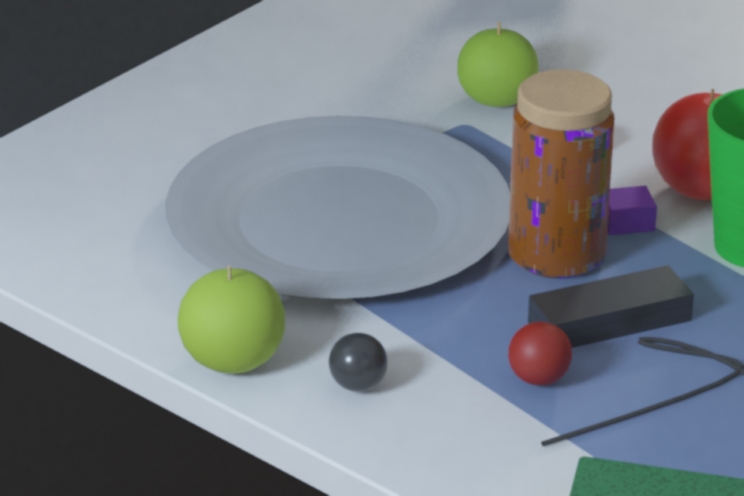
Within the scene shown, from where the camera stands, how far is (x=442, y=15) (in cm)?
203.8

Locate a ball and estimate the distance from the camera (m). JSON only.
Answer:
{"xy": [358, 362], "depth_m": 1.551}

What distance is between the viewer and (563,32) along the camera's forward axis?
201.1 centimetres

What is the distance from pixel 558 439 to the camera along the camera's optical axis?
1.53 metres

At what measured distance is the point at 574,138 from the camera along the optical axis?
5.322ft

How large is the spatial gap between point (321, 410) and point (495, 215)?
0.826 feet

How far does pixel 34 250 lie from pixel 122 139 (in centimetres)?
16.9

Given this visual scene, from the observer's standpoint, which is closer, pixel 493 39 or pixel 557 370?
pixel 557 370

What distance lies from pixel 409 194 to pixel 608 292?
21.1cm

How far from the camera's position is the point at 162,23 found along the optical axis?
6.447 feet

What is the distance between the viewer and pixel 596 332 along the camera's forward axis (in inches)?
63.74

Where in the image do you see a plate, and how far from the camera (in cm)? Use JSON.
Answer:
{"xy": [339, 205], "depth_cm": 176.7}

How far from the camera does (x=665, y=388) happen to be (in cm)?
157.9

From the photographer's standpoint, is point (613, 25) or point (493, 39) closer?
point (493, 39)

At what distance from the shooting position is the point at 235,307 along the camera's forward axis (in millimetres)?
1554

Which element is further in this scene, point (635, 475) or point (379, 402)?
point (379, 402)

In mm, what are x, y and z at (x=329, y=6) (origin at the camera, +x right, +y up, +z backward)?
(-37, 210, -2052)

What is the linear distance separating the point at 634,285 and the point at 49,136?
1.654 ft

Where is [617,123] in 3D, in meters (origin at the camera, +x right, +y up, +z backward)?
(0.196, 0.099, -1.880)
